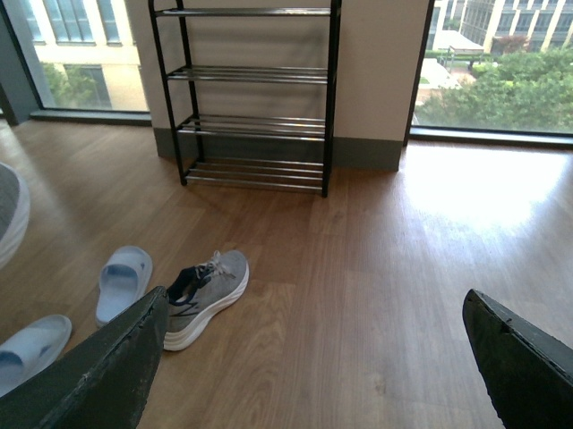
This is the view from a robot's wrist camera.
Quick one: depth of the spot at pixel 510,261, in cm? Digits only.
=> 91
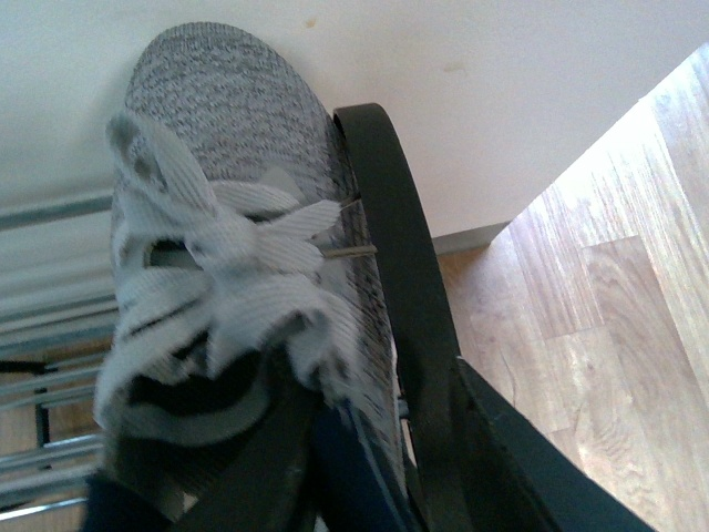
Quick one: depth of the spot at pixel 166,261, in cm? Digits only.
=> 9
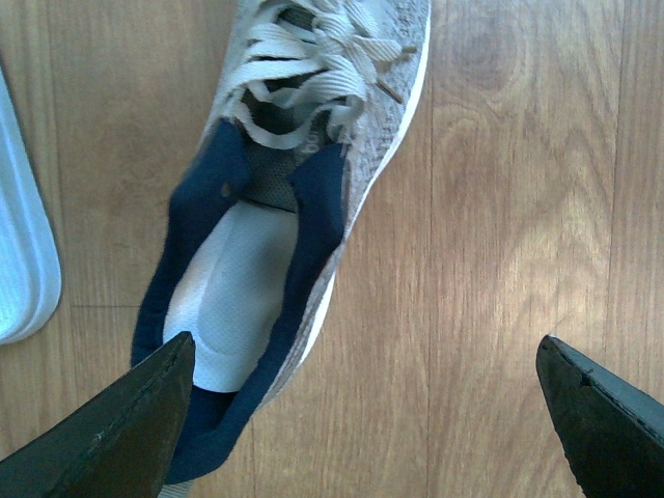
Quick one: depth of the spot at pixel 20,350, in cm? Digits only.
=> 24
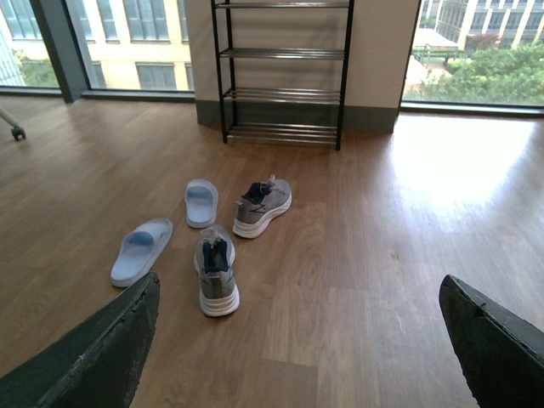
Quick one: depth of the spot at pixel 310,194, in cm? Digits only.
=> 114
